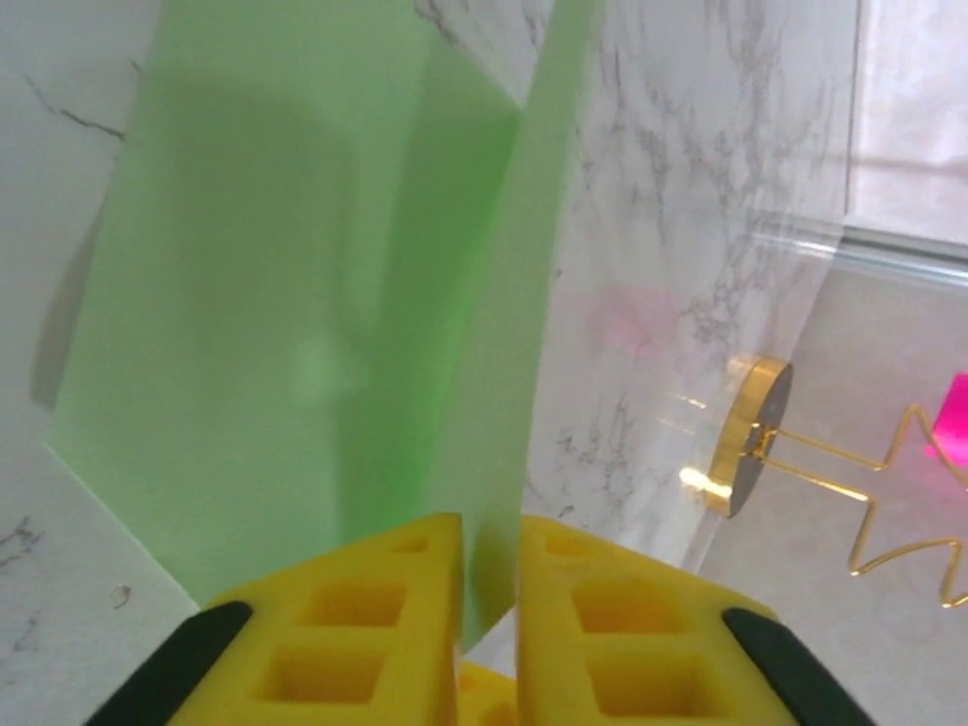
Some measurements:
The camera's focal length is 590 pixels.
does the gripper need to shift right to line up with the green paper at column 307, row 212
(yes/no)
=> no
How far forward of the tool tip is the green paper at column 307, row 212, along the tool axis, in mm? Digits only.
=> 52
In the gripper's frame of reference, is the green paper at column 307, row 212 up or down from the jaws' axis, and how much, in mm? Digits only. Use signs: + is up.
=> 39
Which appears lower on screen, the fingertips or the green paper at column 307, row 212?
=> the fingertips
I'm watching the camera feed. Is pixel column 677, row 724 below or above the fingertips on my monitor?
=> below
